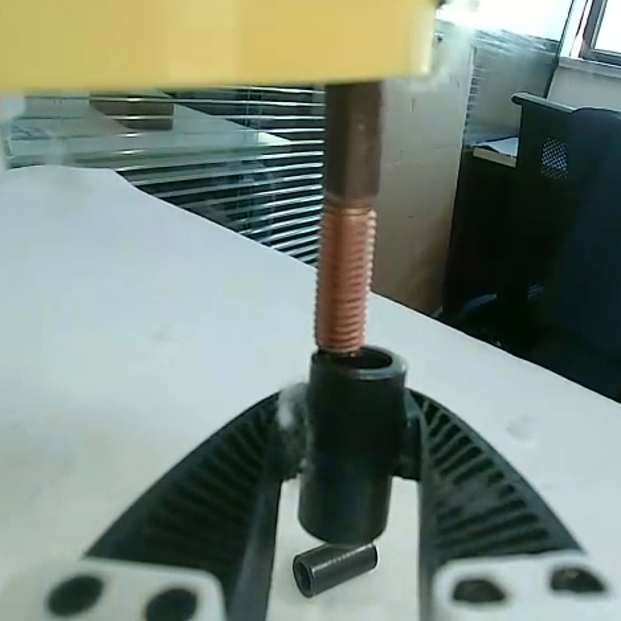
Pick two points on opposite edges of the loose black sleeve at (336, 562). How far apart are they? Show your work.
Physical span ≈ 3.9 cm
Endpoints: (295, 579), (375, 547)
Span in the image = √((375 - 295)² + (579 - 547)²) = 86 px
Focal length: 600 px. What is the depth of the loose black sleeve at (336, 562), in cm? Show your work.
Depth = focal length · physical span / span in the image = 600 · 3.9 / 86 = 27.2 cm
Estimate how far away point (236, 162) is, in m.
1.147
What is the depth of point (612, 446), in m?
0.404
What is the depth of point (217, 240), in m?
0.609
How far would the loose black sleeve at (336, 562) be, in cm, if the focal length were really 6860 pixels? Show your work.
Depth = focal length · physical span / span in the image = 6860 · 3.9 / 86 = 311.1 cm
